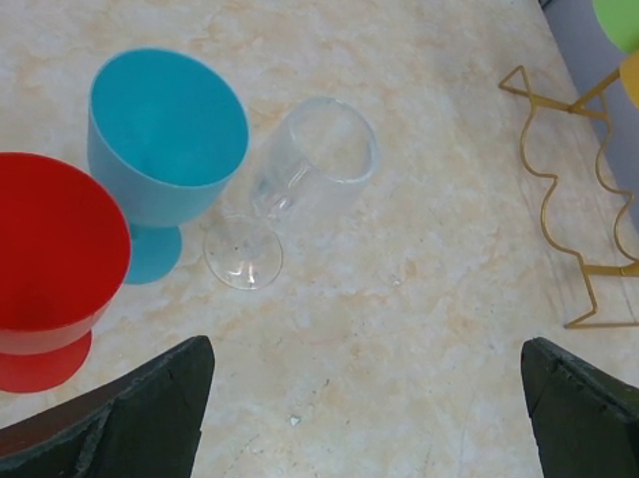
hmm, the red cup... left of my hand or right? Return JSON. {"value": "left"}
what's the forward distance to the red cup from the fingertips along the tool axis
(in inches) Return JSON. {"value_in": 4.2}
